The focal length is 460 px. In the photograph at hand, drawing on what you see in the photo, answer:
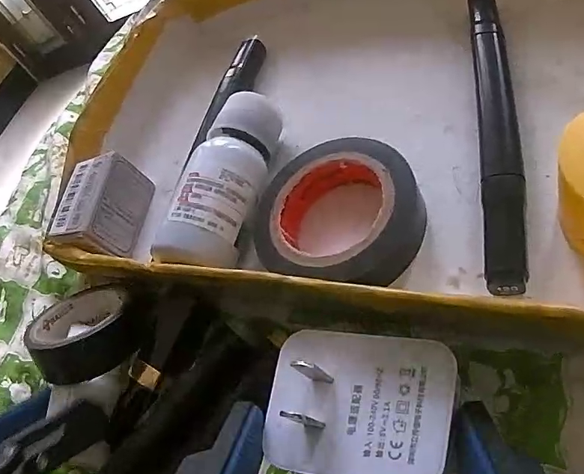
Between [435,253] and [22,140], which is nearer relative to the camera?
[435,253]

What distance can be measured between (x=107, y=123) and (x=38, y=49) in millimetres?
2435

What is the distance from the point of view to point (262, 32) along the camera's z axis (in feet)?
0.855

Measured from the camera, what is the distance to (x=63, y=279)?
23.8 centimetres

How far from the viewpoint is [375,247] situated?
143mm

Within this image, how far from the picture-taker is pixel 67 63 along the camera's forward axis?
6.915ft

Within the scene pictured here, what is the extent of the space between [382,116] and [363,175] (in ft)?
0.126

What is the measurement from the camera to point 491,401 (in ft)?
0.382

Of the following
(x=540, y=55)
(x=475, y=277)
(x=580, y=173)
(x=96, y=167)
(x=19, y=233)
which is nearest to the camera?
(x=580, y=173)

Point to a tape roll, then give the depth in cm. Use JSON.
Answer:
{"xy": [338, 211], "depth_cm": 17.1}

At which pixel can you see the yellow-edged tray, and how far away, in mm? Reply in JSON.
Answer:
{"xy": [512, 312], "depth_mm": 94}

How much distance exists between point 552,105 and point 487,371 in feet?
0.344

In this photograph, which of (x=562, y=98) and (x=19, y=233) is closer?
(x=562, y=98)

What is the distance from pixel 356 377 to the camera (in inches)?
4.45

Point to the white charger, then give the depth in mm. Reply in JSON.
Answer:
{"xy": [362, 410], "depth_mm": 108}

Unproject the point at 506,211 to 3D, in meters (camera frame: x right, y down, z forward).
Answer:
(0.066, -0.009, 0.131)

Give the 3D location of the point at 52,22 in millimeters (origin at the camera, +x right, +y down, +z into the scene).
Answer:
(-1187, -1057, 1838)

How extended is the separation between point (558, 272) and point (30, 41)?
268.4 centimetres

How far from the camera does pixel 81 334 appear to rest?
0.170 metres

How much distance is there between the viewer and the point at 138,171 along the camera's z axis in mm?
233
